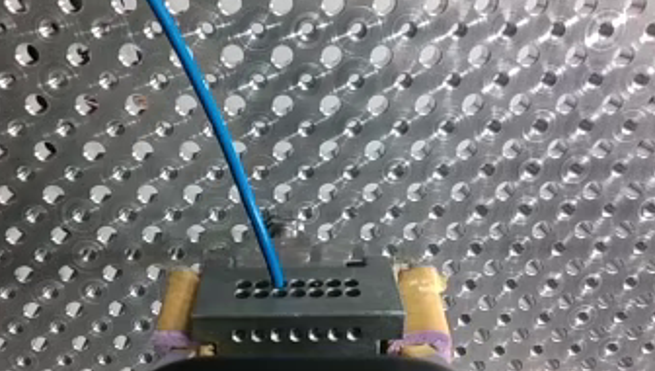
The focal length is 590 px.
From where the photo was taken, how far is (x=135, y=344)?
28.4 centimetres

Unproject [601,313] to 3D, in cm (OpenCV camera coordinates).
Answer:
(13.8, 6.4, 30.2)

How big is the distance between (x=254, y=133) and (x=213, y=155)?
2.0 cm

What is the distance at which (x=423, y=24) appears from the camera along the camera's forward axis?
237 mm

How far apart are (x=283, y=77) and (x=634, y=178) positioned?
0.540 feet

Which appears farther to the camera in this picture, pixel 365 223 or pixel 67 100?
pixel 365 223

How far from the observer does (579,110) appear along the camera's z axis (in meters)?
0.258

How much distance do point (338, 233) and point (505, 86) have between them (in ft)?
0.313

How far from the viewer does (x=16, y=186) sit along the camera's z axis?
24.7cm

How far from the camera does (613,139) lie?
0.869 feet

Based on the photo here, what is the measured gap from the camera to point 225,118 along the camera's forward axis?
244mm

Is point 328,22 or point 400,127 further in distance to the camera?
point 400,127

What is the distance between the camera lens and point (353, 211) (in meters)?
0.269

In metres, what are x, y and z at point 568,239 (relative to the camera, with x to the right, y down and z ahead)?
(0.113, 0.025, 0.283)

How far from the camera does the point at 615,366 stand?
12.48 inches

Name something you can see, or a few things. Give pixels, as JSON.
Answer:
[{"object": "black connector", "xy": [295, 307]}]

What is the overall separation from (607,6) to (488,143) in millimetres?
69
